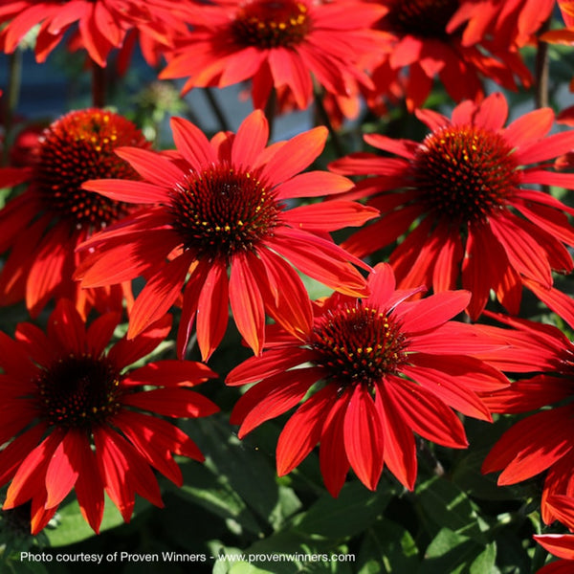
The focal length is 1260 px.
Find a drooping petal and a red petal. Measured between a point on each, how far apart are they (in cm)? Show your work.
Drooping petal: at (364, 437), depth ≈ 33.2 cm
Red petal: at (334, 447), depth ≈ 33.5 cm
Offset in the image plane ≈ 0.8 cm
Depth offset = 33.5 − 33.2 = 0.3 cm
Straight-line distance = √(offset in the image plane² + depth offset²) = √(0.8² + 0.3²) = 0.9 cm
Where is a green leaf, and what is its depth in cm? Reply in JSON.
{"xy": [236, 465], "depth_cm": 39.6}
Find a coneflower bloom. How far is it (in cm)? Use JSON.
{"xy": [226, 231], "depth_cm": 35.7}
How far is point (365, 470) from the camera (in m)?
0.327
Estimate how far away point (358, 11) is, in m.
0.460
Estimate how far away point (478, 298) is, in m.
0.364
